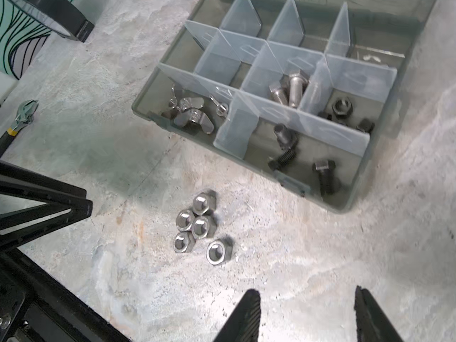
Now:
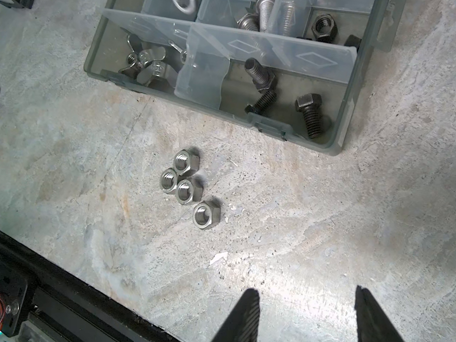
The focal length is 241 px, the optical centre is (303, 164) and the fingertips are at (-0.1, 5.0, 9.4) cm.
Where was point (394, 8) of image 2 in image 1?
[401, 106]
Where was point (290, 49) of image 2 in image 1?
[315, 123]
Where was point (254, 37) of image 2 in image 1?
[286, 110]
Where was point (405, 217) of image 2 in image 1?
[399, 277]
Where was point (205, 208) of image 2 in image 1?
[219, 245]
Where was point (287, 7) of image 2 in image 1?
[315, 88]
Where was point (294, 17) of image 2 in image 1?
[319, 96]
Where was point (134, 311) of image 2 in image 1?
[131, 339]
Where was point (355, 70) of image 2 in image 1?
[367, 150]
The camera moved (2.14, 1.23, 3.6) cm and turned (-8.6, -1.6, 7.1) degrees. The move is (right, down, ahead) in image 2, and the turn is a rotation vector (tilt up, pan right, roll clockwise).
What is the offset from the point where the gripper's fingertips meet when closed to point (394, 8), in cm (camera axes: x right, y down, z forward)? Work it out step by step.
In image 1: (401, 106)
Lens distortion: small, but non-square pixels can throw off triangulation
Depth ≈ 17.2 cm
Right of the camera ≈ 6.5 cm
Down from the camera ≈ -10.5 cm
From the fingertips = (right, down, depth) - fingertips = (6.5, -10.5, 17.2) - (-0.1, 5.0, 9.4) = (6.6, -15.5, 7.8) cm
Would the fingertips close on that exact spot? no
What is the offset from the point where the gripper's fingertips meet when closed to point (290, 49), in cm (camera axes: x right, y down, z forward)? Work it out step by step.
In image 1: (315, 123)
Lens distortion: small, but non-square pixels can throw off triangulation
Depth ≈ 18.8 cm
Right of the camera ≈ -1.0 cm
Down from the camera ≈ -8.4 cm
From the fingertips = (right, down, depth) - fingertips = (-1.0, -8.4, 18.8) - (-0.1, 5.0, 9.4) = (-0.9, -13.4, 9.4) cm
Would the fingertips close on that exact spot? no
